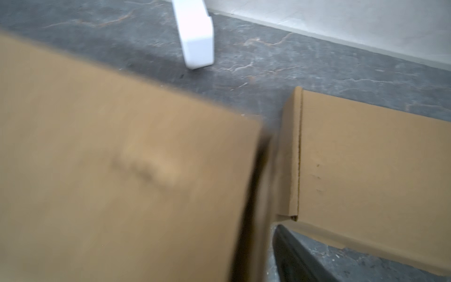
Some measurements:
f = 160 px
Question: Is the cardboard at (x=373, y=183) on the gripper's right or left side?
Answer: Right

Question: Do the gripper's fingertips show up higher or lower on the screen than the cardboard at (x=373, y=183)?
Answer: Lower

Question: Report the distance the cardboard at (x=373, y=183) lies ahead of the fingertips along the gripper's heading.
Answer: 72 millimeters

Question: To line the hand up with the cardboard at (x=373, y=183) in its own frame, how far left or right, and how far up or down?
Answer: 175 millimeters right, then 29 millimeters down

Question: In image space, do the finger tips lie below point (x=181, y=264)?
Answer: No

